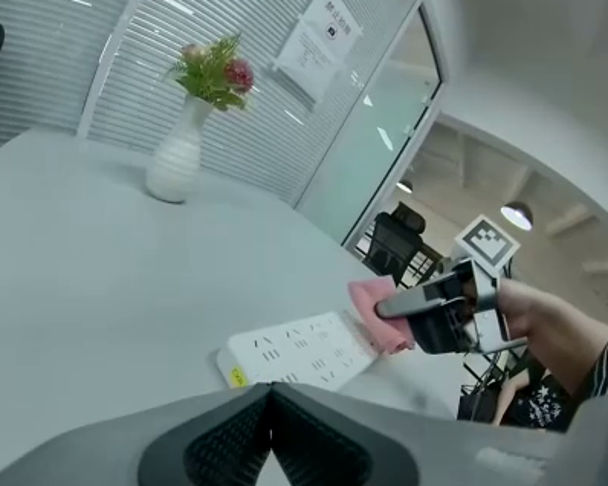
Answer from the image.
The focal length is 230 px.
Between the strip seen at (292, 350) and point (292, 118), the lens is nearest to the strip seen at (292, 350).
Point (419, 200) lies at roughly 385.2 cm from the camera.
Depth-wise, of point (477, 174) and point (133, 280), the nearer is point (133, 280).
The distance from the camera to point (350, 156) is 172.1 cm.
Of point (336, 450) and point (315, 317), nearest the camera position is point (336, 450).
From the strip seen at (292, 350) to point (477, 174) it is 447.4 cm.
